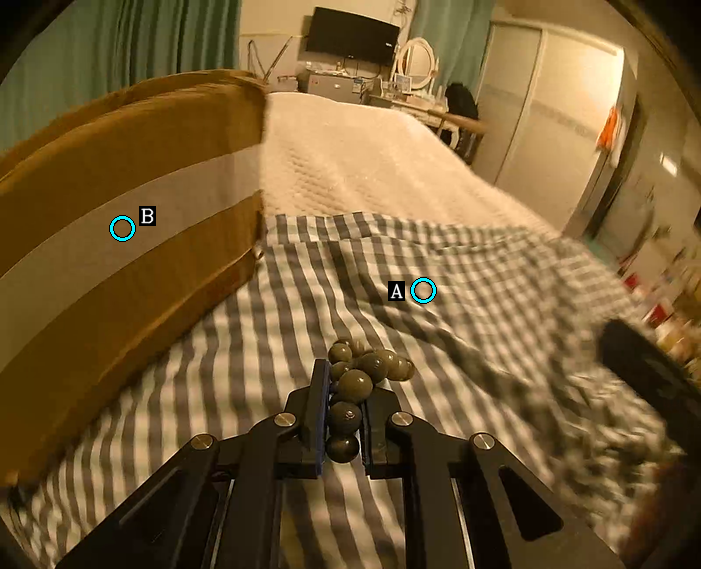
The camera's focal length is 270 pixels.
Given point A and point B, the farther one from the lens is point A.
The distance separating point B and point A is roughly 19.8cm.
